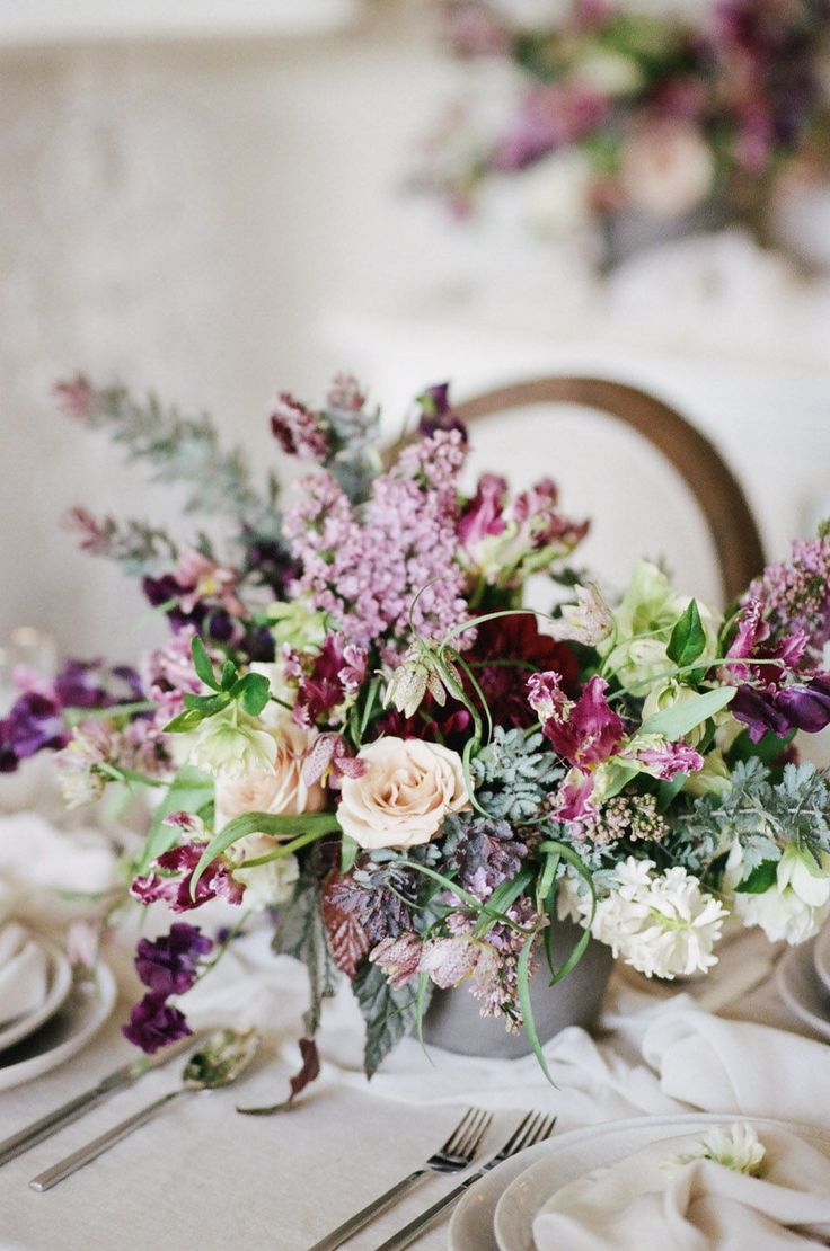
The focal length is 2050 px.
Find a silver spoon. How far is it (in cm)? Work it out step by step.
Pixel: (194, 1078)
Opposite edges: (32, 1187), (257, 1035)
Apparent size = √((257 - 32)² + (1187 - 1035)²) = 272 px
Actual size ≈ 15.9 cm
Distance from the camera = focal length × actual size / apparent size = 2050 × 15.9 / 272 = 119.8 cm
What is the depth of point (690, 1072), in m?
1.143
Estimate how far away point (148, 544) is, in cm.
130.0
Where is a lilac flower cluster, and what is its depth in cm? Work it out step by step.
Pixel: (386, 548)
Opposite edges: (349, 636), (439, 431)
Apparent size = √((439 - 349)² + (636 - 431)²) = 224 px
Actual size ≈ 12.7 cm
Distance from the camera = focal length × actual size / apparent size = 2050 × 12.7 / 224 = 116.2 cm
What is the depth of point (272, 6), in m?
2.342
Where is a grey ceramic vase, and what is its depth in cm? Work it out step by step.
Pixel: (546, 1003)
Opposite edges: (425, 1041), (611, 966)
Apparent size = √((611 - 425)² + (1041 - 966)²) = 201 px
Actual size ≈ 11.7 cm
Distance from the camera = focal length × actual size / apparent size = 2050 × 11.7 / 201 = 119.3 cm
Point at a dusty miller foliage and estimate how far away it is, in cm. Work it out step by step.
Pixel: (182, 467)
Opposite edges: (84, 414), (276, 539)
Apparent size = √((276 - 84)² + (539 - 414)²) = 229 px
Actual size ≈ 14.8 cm
Distance from the camera = focal length × actual size / apparent size = 2050 × 14.8 / 229 = 132.5 cm
